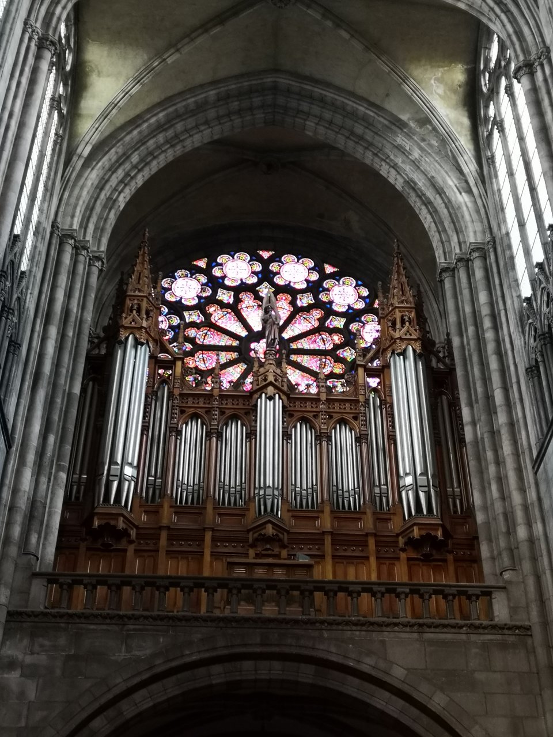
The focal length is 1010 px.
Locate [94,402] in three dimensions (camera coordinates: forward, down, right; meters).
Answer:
(15.42, 0.52, -2.78)

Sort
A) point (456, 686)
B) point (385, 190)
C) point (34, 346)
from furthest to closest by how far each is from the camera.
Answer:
point (385, 190) → point (34, 346) → point (456, 686)

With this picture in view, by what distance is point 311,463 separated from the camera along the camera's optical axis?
15094 millimetres

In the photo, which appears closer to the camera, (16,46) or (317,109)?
(16,46)

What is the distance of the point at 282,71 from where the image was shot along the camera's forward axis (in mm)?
17000

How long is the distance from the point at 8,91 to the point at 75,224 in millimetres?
3476

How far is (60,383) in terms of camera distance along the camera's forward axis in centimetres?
1342

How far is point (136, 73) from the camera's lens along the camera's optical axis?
52.5 ft

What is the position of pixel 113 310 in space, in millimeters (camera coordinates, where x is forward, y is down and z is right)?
(16531, -959, -2668)

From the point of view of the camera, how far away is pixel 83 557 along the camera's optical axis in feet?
45.3

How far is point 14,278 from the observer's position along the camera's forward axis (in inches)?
463

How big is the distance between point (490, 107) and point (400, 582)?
790 cm

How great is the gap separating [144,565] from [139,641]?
2875 millimetres

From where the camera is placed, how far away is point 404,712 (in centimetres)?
1077

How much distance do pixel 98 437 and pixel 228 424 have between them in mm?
1969

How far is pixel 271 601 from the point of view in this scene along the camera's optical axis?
12.3 meters

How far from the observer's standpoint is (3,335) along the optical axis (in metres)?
11.6

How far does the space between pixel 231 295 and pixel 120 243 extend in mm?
2293

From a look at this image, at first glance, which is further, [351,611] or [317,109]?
[317,109]

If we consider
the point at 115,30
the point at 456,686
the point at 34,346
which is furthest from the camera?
the point at 115,30

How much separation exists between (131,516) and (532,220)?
663 cm

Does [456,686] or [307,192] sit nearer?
[456,686]

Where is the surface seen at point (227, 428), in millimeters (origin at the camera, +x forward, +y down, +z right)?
(15406, 920, -744)
